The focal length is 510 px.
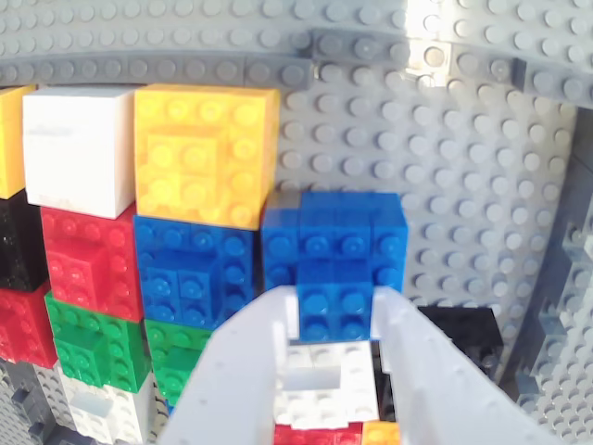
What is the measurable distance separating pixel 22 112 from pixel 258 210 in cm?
8.1

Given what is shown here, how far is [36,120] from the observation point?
11.2 centimetres

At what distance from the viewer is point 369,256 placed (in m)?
0.116

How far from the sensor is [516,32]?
4.57 inches

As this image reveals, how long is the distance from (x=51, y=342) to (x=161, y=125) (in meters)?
0.097

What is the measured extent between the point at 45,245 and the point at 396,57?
0.359 ft

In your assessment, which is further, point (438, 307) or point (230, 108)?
point (438, 307)

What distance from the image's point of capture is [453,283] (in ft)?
0.470

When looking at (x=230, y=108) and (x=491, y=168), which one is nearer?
(x=230, y=108)

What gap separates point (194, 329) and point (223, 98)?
0.063 m

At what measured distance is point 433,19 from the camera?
4.56 inches

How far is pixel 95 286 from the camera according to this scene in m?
0.120

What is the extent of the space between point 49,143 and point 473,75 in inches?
4.30

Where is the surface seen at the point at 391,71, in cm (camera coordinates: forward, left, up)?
(12.4, -1.7, 3.3)

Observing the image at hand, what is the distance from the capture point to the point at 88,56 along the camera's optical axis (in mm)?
118

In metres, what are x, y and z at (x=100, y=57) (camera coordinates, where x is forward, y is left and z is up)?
(0.118, 0.060, 0.039)

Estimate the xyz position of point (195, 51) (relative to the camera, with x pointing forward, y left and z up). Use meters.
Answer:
(0.124, 0.034, 0.040)

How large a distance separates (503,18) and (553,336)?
0.088 m

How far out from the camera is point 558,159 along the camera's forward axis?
0.126m

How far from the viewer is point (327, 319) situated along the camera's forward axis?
0.364 feet

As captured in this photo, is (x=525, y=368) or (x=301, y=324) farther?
(x=525, y=368)
